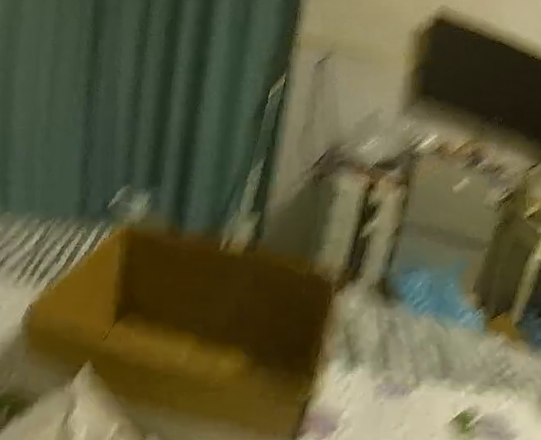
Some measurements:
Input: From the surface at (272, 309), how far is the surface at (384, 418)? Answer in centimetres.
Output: 15.5 cm
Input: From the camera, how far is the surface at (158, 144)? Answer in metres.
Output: 2.419 m
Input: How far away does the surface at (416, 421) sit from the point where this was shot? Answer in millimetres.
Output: 467 mm
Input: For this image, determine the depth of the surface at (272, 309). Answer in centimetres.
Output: 49.6 cm
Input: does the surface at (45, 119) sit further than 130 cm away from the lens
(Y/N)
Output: Y
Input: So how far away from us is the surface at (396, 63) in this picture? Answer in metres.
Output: 2.186 m
